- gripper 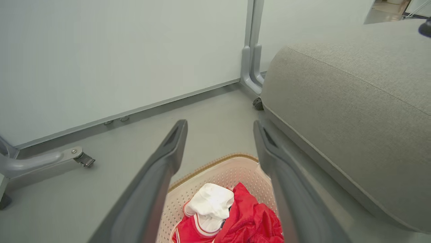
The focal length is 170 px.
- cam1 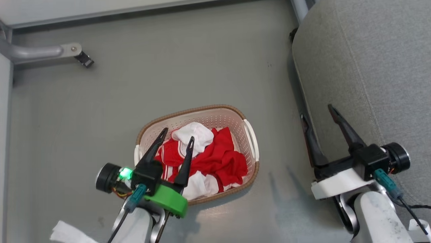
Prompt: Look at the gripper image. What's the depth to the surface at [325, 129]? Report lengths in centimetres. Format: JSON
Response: {"result_cm": 41.4}

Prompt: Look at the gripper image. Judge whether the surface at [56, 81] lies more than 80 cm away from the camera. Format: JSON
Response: {"result": false}

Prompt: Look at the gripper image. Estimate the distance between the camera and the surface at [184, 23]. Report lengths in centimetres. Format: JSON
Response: {"result_cm": 57.0}

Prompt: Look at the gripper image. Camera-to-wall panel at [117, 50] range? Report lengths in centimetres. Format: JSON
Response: {"result_cm": 51.9}

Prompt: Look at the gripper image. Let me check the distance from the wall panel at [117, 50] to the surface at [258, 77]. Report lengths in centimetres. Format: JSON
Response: {"result_cm": 62.2}

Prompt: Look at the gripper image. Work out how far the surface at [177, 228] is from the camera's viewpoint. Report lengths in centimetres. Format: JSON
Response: {"result_cm": 37.7}

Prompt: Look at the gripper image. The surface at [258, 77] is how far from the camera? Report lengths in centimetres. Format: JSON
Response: {"result_cm": 83.8}

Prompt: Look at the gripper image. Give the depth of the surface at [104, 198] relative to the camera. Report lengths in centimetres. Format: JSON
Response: {"result_cm": 48.1}

